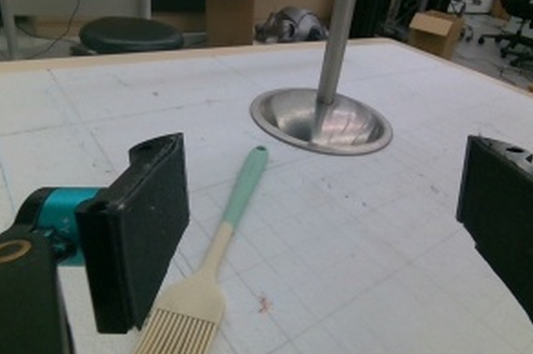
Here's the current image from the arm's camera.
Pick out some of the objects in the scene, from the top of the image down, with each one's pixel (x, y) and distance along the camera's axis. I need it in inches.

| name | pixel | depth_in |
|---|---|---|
| cardboard box | [433, 31] | 110.4 |
| black round stool | [106, 35] | 46.5 |

